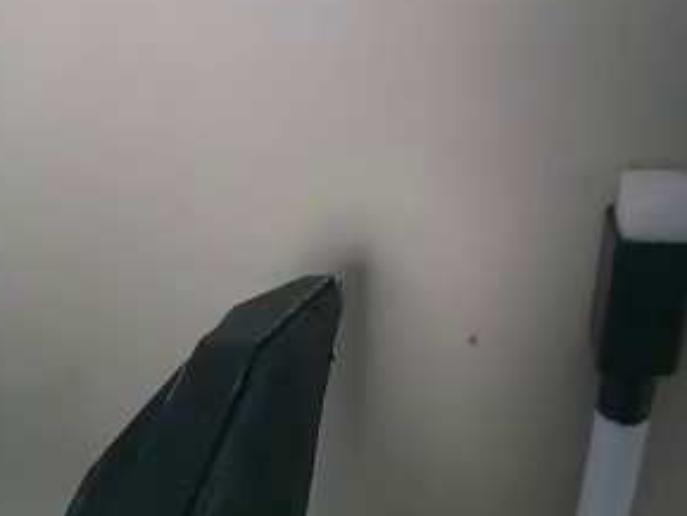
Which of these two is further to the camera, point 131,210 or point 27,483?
point 27,483

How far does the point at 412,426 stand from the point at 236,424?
7.1cm

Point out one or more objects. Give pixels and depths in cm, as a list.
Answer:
- thin white pen [633,400]: 14.3 cm

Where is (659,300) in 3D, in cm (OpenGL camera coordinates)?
(4.6, -0.6, -13.2)

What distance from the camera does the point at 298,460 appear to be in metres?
0.110

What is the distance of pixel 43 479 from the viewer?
0.173 meters

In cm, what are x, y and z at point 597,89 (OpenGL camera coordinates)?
(3.5, 2.3, -12.6)

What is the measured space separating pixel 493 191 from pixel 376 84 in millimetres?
23

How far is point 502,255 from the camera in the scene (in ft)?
0.460

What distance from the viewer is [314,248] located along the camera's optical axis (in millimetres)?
143

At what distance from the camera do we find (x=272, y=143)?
135 mm

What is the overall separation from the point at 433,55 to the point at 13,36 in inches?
2.21

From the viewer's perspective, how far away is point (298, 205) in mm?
140

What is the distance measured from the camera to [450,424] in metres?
0.158

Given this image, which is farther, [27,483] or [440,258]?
[27,483]

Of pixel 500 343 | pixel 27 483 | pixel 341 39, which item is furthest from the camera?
pixel 27 483

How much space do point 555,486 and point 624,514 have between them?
0.044ft

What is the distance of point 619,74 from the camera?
4.89 inches
